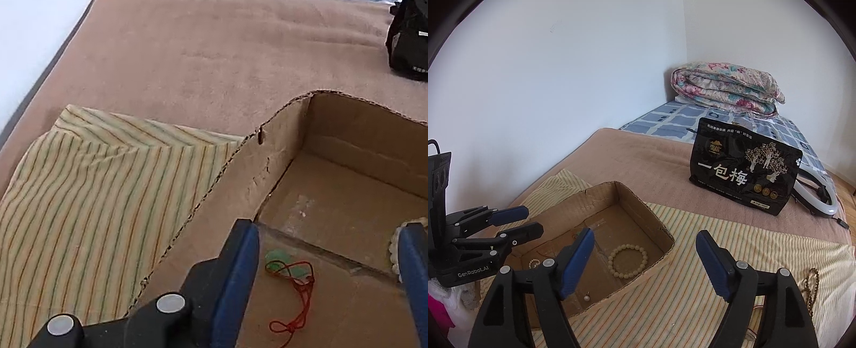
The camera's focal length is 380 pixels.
> Please identify which of point 50,255 and point 166,150 is nearest the camera. Return JSON.
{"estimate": "point 50,255"}
> Please report the distance between the lens and the yellow striped cloth @ 78,214. Measure in meters. Return JSON.
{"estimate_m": 0.272}
> Point 170,136 or point 66,52: which one is nearer the camera? Return JSON.
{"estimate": "point 170,136"}
> please estimate depth for point 112,91
Measure in meters. Return JSON.
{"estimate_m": 0.366}
> What's the camera depth reading for point 202,130? Measure in meters. Return JSON.
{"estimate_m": 0.319}
> Give me the depth of point 199,199. Measure in meters. Return JSON.
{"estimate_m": 0.277}
> Can you estimate how far the yellow striped cloth @ 78,214 is from point 50,255? Measure in meters. Return JSON.
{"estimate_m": 0.038}
